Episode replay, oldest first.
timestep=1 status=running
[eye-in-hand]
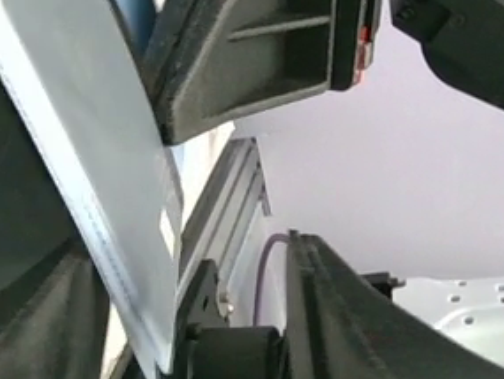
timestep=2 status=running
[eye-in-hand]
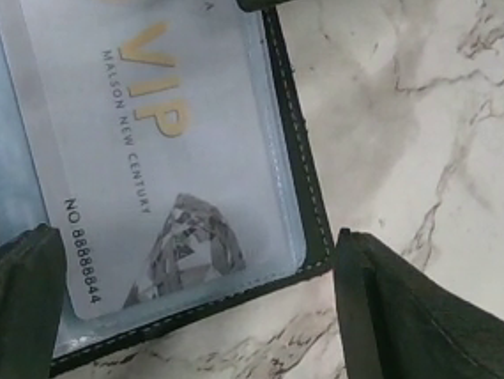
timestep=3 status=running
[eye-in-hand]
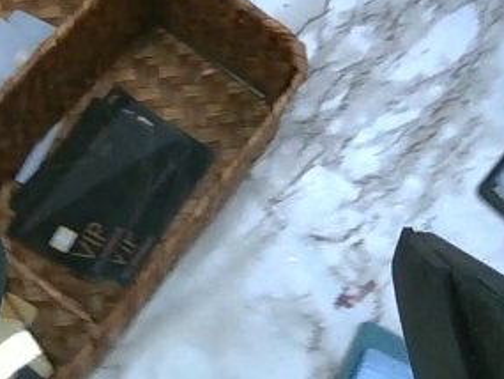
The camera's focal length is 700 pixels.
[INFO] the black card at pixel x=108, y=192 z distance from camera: 0.36 m
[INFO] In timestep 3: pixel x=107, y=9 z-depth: 0.32 m
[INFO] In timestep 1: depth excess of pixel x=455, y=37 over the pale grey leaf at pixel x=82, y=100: 0.16 m
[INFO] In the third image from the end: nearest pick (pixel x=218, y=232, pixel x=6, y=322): Pixel x=6, y=322
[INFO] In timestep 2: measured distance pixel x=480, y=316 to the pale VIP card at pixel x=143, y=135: 0.09 m
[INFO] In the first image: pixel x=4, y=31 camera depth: 0.11 m
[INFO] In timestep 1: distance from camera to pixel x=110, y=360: 0.37 m
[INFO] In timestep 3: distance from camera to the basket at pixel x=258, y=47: 0.33 m
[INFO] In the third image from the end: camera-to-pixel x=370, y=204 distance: 0.74 m
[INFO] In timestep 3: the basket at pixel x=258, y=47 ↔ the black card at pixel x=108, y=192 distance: 0.11 m
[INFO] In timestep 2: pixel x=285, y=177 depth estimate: 0.18 m
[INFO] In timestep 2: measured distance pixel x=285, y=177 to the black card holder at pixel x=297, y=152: 0.01 m
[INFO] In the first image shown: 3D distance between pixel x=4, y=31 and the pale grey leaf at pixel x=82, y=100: 0.03 m
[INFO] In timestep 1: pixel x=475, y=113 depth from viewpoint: 0.67 m
